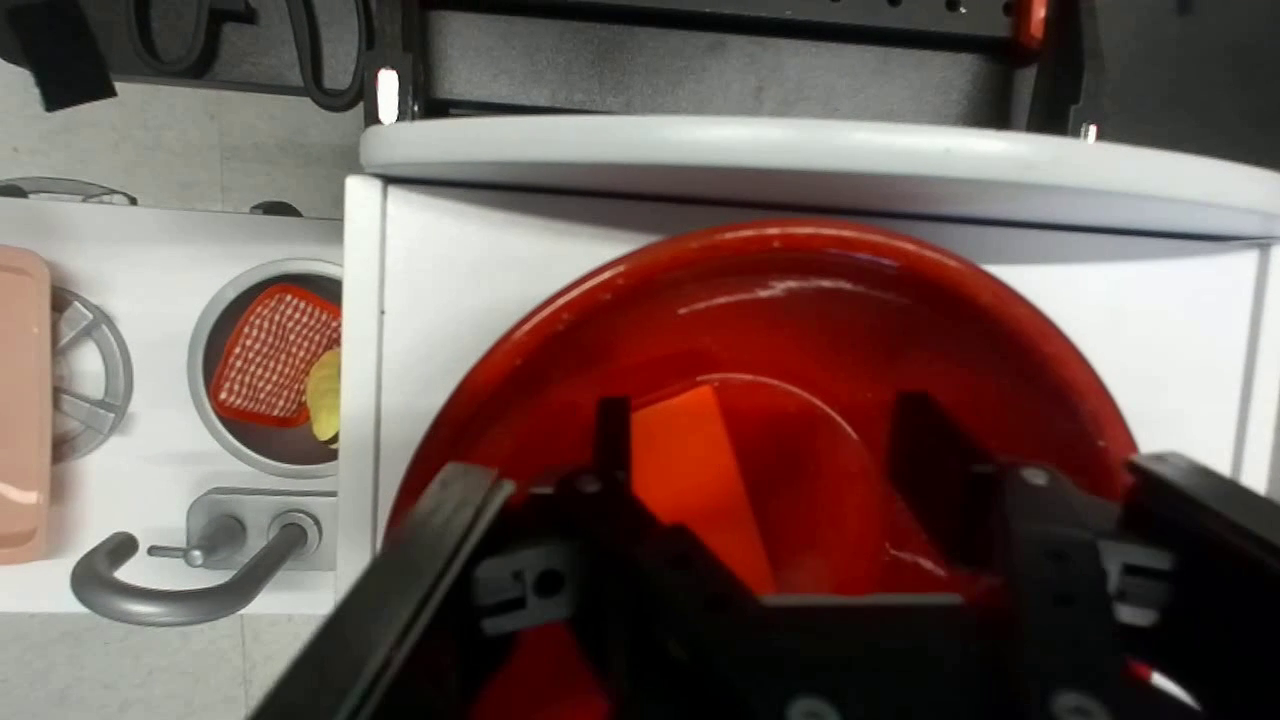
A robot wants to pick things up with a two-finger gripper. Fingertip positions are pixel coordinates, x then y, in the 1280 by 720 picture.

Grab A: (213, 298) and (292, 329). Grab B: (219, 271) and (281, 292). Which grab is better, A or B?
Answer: A

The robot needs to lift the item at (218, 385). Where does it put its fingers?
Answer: [[192, 354], [263, 374]]

